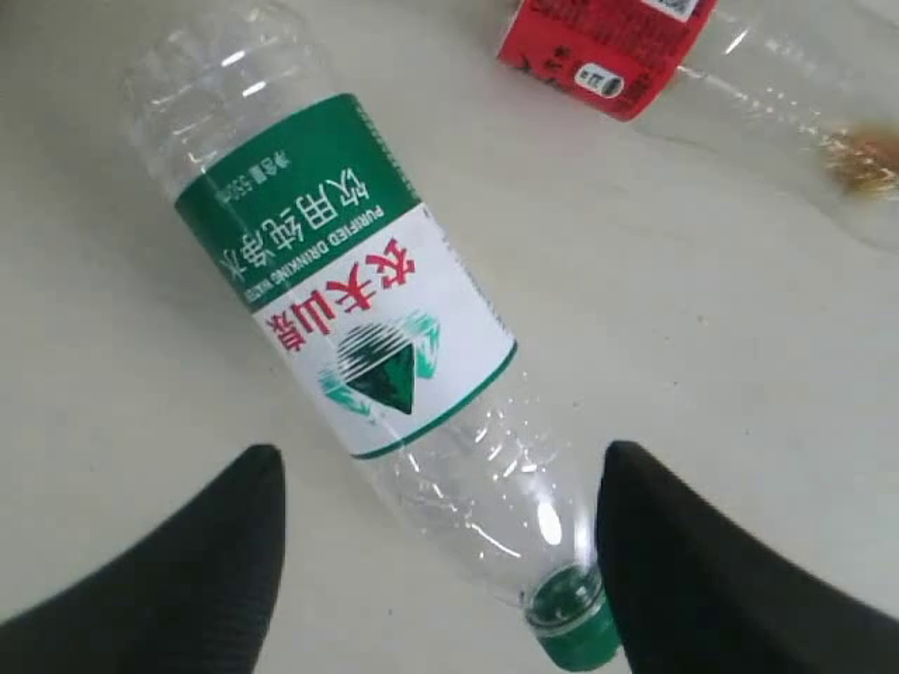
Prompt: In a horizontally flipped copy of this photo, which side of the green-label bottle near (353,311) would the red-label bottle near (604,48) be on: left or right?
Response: left

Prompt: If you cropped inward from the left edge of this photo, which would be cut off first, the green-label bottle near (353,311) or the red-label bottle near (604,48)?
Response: the green-label bottle

